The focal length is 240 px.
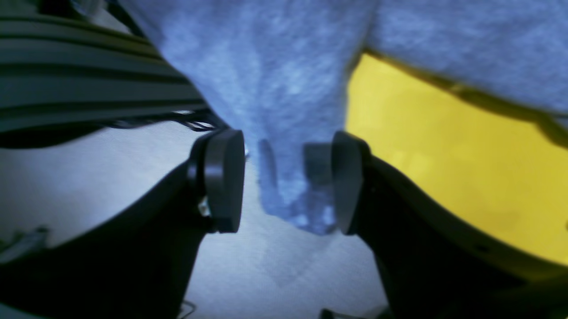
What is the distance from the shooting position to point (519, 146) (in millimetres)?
146

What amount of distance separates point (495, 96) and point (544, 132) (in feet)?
0.123

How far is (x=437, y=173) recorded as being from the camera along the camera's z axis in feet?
0.524

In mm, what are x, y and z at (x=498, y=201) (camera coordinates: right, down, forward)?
(139, 27, 157)

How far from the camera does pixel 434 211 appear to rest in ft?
0.214

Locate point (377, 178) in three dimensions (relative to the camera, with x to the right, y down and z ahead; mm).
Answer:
(31, 6, 81)

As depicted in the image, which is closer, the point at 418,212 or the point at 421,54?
the point at 418,212

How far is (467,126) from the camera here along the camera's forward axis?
5.86 inches

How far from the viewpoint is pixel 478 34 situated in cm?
12.6

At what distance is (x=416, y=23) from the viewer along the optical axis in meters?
0.132

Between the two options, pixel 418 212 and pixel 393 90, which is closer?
pixel 418 212

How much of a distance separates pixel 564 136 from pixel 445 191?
0.070 metres

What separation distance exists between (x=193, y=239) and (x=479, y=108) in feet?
0.559

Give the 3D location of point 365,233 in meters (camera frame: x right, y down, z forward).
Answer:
(0.029, 0.027, 0.088)

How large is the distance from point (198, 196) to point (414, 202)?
6.8 centimetres

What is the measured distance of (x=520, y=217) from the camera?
15.7 cm

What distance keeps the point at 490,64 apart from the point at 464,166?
0.062 m

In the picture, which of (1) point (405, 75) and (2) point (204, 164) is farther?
(1) point (405, 75)

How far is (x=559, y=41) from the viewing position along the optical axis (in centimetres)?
12.1

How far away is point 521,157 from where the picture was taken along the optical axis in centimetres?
14.7

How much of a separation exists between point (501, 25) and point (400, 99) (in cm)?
5.8
